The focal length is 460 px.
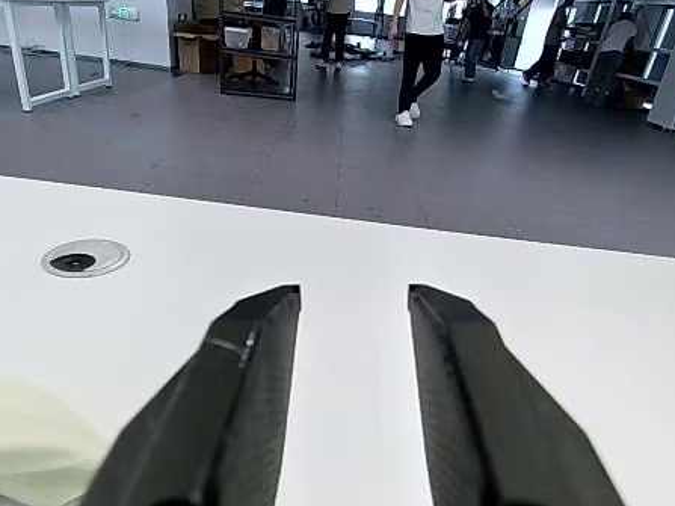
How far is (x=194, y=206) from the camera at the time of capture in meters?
0.461

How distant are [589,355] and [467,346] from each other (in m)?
0.300

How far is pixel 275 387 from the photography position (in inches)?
3.00

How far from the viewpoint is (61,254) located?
1.199 feet

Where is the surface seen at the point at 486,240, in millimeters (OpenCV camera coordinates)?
(153, -12, 463)

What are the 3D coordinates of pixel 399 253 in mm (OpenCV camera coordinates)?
(58, 0, 426)

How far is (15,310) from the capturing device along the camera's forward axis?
11.98 inches

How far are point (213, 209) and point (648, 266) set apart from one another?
44.0 centimetres

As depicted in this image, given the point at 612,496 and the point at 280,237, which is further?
the point at 280,237

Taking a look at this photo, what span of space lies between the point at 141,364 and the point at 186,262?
0.384 feet

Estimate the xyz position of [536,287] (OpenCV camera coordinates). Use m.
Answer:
(0.175, 0.031, 0.395)

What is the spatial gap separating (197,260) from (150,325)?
0.085 m

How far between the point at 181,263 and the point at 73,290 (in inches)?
2.99

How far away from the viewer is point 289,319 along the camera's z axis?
85mm

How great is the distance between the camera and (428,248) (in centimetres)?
43.8

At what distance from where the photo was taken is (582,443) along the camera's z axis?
60 millimetres

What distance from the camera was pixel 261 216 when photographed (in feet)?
1.503

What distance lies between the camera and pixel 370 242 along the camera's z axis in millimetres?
438

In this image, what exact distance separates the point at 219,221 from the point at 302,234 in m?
0.080
